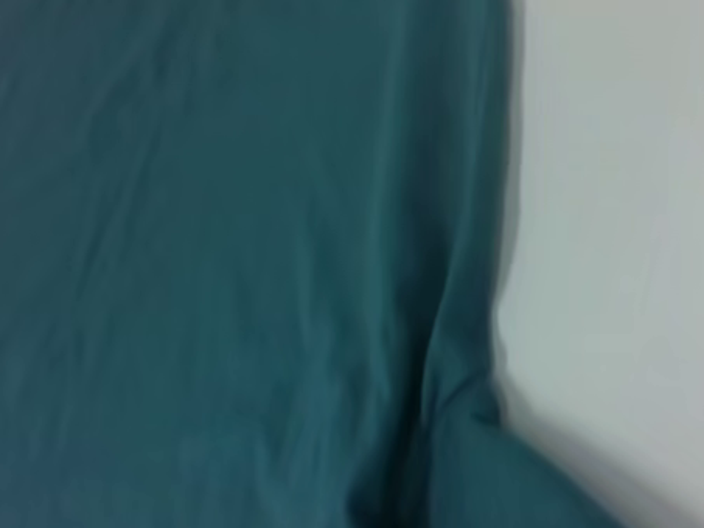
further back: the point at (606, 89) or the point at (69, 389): the point at (69, 389)
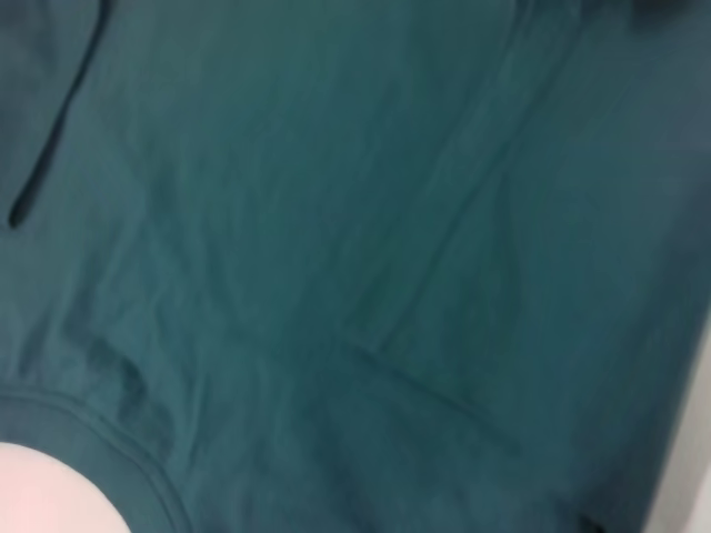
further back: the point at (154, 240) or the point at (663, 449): the point at (154, 240)
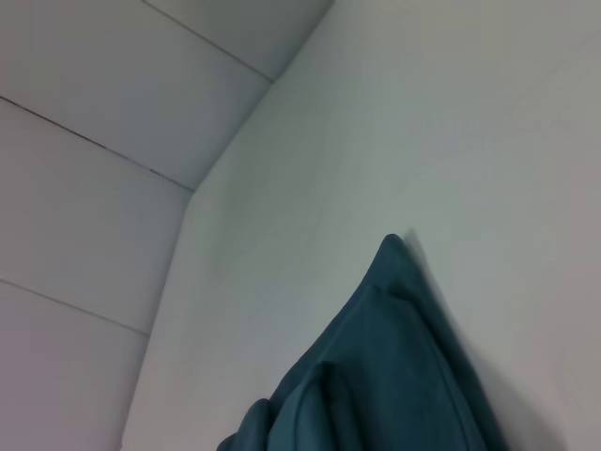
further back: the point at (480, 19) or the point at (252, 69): the point at (252, 69)
